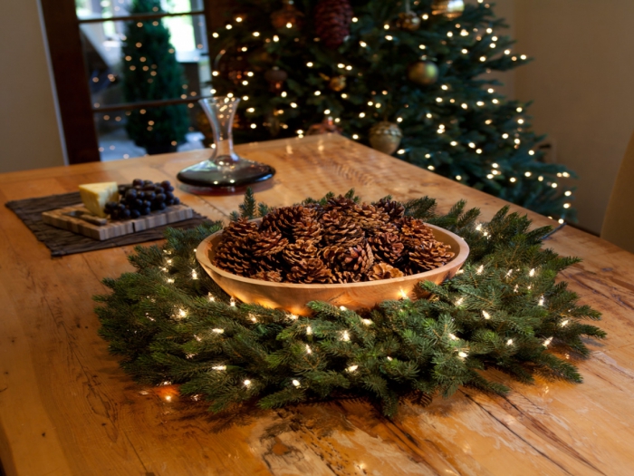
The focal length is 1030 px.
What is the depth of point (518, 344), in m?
1.426
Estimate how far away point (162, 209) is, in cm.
209.4
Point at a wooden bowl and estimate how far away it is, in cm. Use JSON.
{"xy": [329, 291], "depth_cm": 142.7}
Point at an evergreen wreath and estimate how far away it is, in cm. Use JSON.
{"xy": [344, 339], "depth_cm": 140.2}
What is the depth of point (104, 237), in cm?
200.0
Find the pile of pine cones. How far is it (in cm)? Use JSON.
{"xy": [331, 243], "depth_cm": 153.6}
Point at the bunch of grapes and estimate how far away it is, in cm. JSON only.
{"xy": [141, 199], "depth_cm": 206.3}
